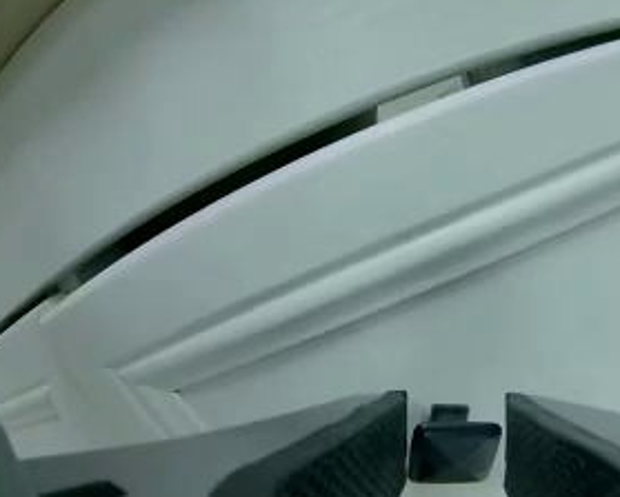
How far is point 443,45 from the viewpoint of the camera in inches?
3.18

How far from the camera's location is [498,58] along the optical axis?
0.290ft

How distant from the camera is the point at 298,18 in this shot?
89mm

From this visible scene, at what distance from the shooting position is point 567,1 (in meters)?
0.073

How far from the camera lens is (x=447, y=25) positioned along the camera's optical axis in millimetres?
78

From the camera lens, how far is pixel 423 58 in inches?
3.30

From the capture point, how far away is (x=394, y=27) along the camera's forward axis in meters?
0.084

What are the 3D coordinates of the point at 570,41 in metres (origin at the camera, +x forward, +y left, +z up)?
(0.078, -0.081, 0.073)

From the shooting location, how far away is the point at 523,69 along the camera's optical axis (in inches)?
3.45

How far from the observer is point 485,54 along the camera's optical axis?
0.261 feet

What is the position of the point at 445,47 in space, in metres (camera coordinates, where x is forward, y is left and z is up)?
(0.081, -0.034, 0.058)
